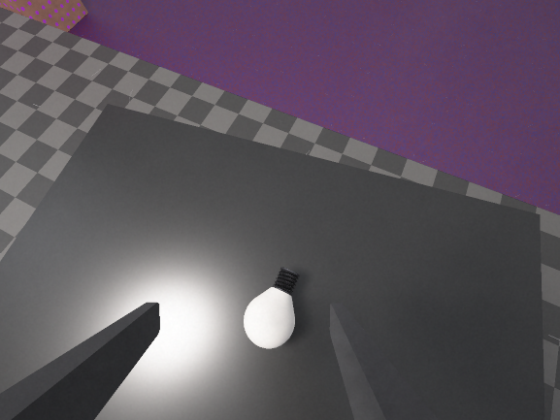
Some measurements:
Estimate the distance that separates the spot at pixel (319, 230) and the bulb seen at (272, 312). I get 3.5 inches.
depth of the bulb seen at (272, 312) 7.4 inches from the camera.
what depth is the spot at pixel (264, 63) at That's 45.0 inches.
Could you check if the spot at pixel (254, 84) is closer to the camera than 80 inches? Yes.
